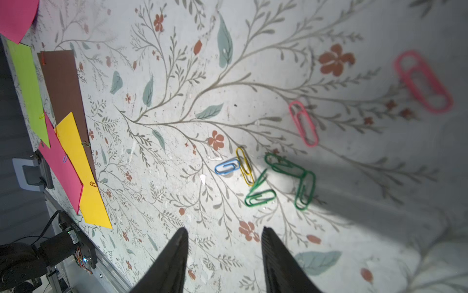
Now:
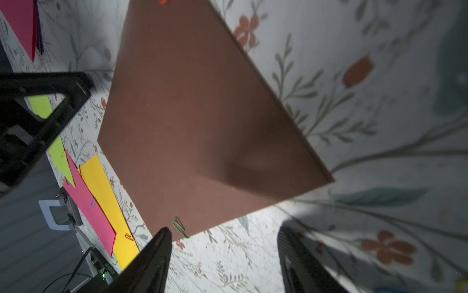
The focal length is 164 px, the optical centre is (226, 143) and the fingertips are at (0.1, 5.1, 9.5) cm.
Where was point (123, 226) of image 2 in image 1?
[89, 176]
